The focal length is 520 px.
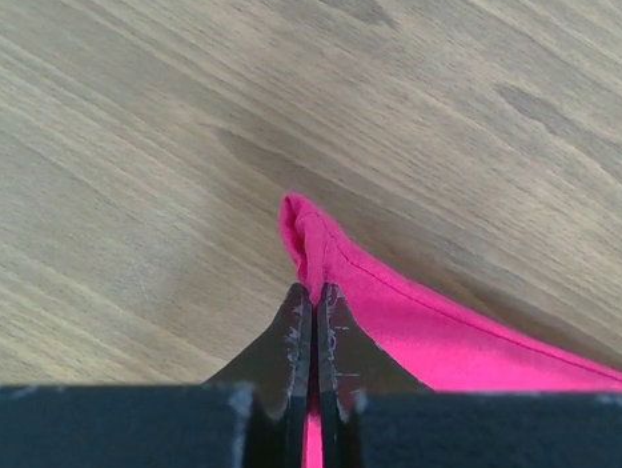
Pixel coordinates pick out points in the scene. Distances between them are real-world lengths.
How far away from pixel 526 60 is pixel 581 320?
114 mm

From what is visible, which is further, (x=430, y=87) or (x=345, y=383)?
(x=430, y=87)

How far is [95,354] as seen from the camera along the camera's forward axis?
21.5cm

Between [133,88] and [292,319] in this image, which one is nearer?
[292,319]

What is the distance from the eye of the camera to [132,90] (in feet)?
0.663

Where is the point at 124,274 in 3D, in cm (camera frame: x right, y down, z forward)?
(-7.6, 1.6, 21.2)

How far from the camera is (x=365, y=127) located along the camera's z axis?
0.209 metres

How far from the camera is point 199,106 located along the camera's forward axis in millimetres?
204

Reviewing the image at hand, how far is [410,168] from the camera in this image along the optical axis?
0.697ft

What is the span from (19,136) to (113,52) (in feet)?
0.161

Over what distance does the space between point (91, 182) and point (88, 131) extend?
0.020 m

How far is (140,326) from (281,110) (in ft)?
0.344

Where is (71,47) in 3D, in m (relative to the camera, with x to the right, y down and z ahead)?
(-0.092, -0.071, 0.199)

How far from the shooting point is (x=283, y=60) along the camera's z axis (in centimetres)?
20.4

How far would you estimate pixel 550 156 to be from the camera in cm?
21.5

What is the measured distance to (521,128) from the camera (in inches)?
8.38

